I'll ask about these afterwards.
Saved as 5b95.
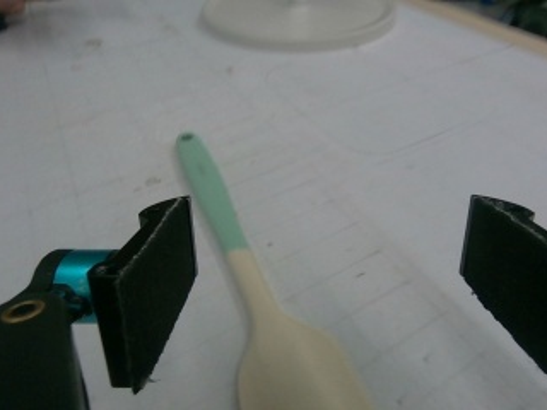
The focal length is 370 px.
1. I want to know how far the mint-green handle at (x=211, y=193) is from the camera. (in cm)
roughly 19.7 centimeters
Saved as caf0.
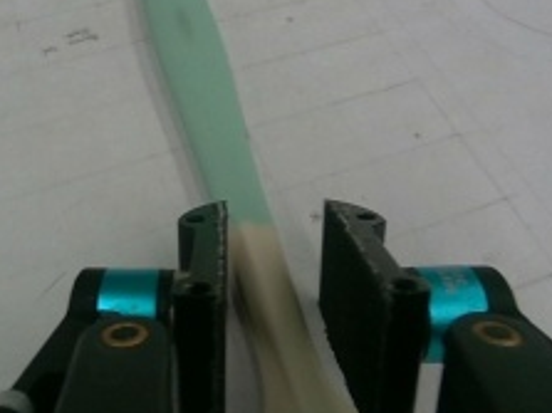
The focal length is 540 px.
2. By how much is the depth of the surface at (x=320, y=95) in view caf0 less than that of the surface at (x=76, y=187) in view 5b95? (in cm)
7.8 centimeters
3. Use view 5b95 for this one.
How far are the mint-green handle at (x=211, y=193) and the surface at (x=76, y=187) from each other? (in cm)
roughly 7.9 centimeters
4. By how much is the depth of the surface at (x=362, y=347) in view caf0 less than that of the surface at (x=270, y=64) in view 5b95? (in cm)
22.9 centimeters
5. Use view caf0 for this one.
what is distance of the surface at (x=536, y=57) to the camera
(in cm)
roughly 14.8 centimeters
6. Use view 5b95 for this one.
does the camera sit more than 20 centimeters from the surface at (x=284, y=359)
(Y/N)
N
